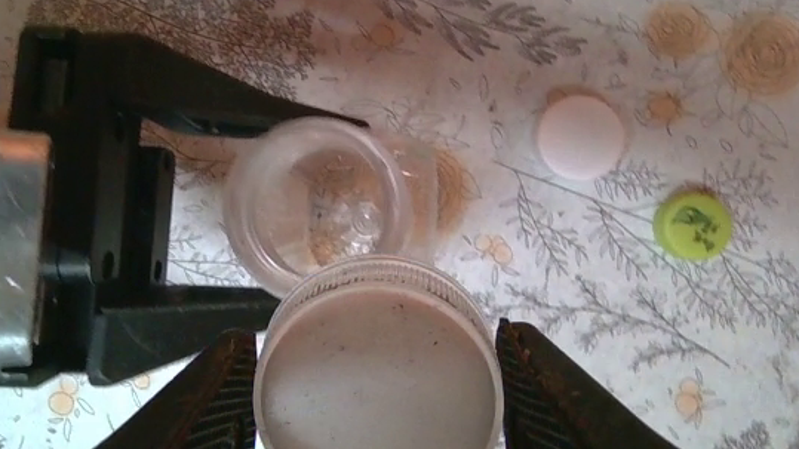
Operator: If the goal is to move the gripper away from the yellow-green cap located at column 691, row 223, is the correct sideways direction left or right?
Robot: left
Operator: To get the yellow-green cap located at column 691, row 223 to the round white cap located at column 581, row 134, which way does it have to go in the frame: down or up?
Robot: up
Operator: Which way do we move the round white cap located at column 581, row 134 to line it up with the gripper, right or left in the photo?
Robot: left
